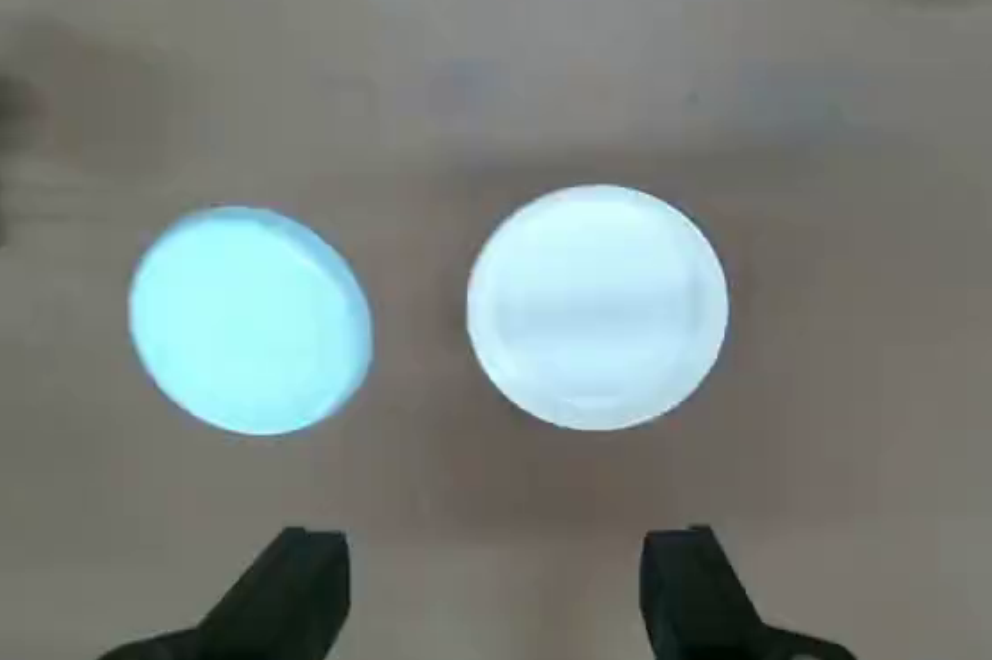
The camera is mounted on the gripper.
The table at (504,635) or the pale blue plate at (252,320), which one's closer?
Answer: the pale blue plate
Is the breadth of the pale blue plate at (252,320) smaller than 70 millimeters? (Y/N)
Answer: N
Distance from the table at (504,635) to the pale blue plate at (252,320), in millimetres?
Answer: 357 millimeters
